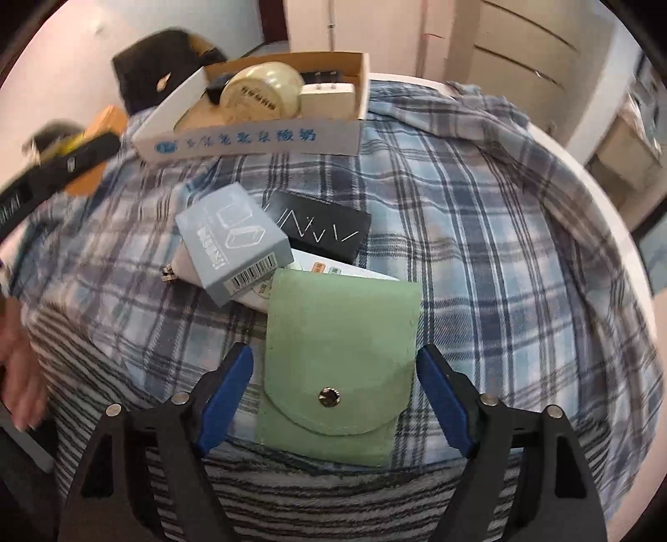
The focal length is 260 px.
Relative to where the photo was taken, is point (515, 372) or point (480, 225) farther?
point (480, 225)

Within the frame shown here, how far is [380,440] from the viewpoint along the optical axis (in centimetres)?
10.7

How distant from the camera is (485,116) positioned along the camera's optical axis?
0.560ft

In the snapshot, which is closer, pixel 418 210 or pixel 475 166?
pixel 418 210

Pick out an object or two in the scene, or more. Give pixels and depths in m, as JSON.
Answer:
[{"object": "grey box", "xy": [231, 240], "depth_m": 0.118}, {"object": "green pouch", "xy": [340, 367], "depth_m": 0.113}, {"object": "black box", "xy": [319, 225], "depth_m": 0.149}, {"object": "striped cloth", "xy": [317, 492], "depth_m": 0.078}]

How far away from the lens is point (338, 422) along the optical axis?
0.107 meters

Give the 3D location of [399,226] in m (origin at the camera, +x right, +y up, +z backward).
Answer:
(0.045, 0.035, -0.165)

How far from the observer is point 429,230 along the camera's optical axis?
0.164 metres

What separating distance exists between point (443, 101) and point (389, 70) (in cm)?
142.8

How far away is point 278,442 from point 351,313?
0.253 feet

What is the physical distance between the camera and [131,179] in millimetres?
210

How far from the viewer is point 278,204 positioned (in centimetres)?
15.7

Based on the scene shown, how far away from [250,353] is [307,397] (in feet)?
0.110

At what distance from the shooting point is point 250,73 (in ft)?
0.503

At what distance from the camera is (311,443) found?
0.108m

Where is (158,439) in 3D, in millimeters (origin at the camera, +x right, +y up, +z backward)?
(-49, -46, -49)

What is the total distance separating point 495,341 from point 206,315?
179 millimetres

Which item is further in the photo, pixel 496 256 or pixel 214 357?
pixel 496 256
